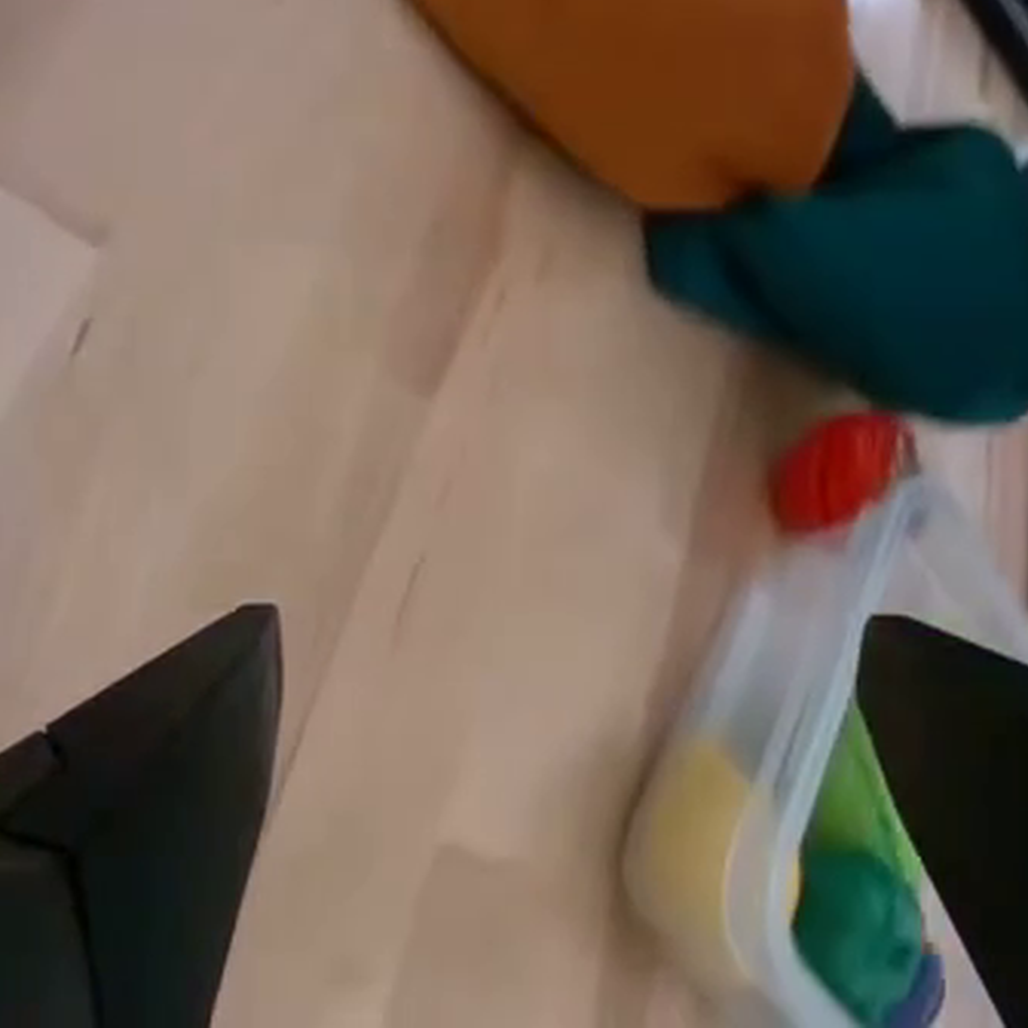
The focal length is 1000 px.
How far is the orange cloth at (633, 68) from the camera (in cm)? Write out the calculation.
True size ≈ 11.4 cm
Opposite edges: (475, 68), (855, 68)
Size in the image = 855 - 475 = 380 px
Depth = focal length · true size / size in the image = 1000 · 11.4 / 380 = 30.0 cm
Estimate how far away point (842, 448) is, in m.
0.353
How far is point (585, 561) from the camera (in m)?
0.309
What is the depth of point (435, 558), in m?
0.272
